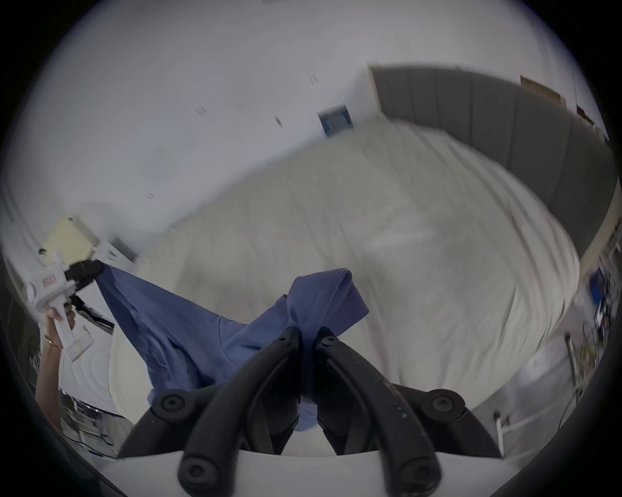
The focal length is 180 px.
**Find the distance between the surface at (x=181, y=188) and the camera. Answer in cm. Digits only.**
95

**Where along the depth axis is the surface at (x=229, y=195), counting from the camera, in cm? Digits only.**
84

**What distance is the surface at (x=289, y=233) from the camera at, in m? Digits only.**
0.49

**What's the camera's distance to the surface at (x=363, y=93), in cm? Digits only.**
80

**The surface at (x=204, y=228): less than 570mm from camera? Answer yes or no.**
No

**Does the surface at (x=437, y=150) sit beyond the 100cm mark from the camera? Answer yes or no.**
No

